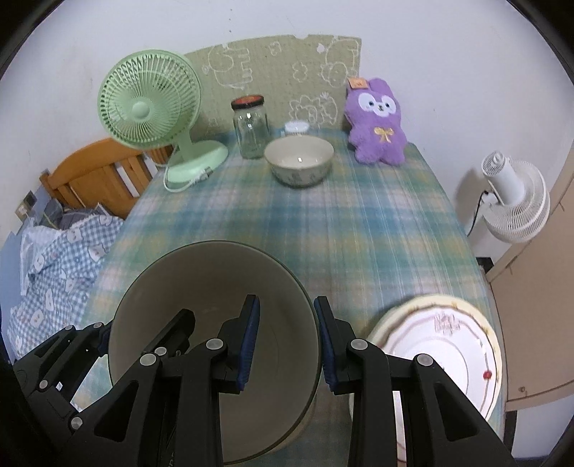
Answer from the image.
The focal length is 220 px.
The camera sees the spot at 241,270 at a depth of 0.130 metres.
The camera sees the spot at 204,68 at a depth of 0.394 metres.
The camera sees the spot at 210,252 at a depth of 0.131 metres.
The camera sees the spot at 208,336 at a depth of 0.149 metres.
